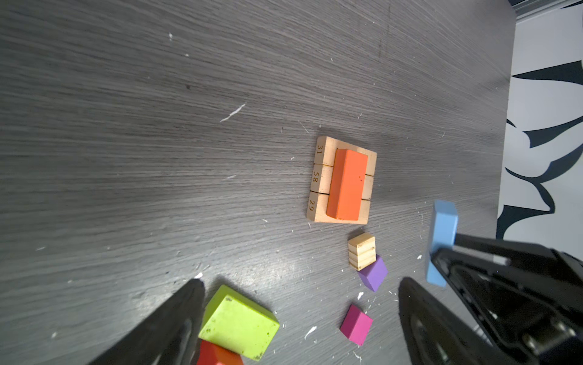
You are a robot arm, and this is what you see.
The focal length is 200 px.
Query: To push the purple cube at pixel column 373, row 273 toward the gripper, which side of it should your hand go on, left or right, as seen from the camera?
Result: Right.
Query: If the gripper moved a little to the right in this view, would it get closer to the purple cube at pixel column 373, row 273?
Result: Yes.
